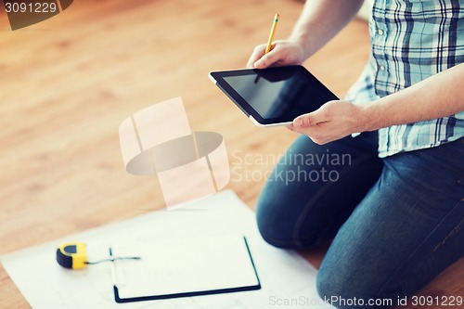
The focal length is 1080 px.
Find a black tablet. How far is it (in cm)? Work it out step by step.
Position in the image: (273, 93)
Edge pixels: (211, 79), (337, 98)
Size in pixels = √((337 - 211)² + (98 - 79)²) = 127 px
Physical size ≈ 24.1 cm
Depth = focal length × physical size / size in pixels = 1080 × 24.1 / 127 = 204.9 cm
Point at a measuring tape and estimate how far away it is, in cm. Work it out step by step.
Position in the image: (79, 256)
Edge pixels: (57, 254), (139, 259)
Size in pixels = √((139 - 57)² + (259 - 254)²) = 82 px
Physical size ≈ 16.7 cm
Depth = focal length × physical size / size in pixels = 1080 × 16.7 / 82 = 220.0 cm
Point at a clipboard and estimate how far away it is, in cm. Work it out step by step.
Position in the image: (184, 269)
Edge pixels: (113, 275), (252, 263)
Size in pixels = √((252 - 113)² + (275 - 263)²) = 140 px
Physical size ≈ 28.1 cm
Depth = focal length × physical size / size in pixels = 1080 × 28.1 / 140 = 216.8 cm
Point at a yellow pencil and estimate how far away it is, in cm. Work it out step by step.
Position in the image: (272, 33)
Edge pixels: (266, 53), (277, 14)
Size in pixels = √((277 - 266)² + (53 - 14)²) = 41 px
Physical size ≈ 7.8 cm
Depth = focal length × physical size / size in pixels = 1080 × 7.8 / 41 = 205.5 cm
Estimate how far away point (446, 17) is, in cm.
195.8
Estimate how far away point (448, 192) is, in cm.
200.8
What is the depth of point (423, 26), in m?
1.990
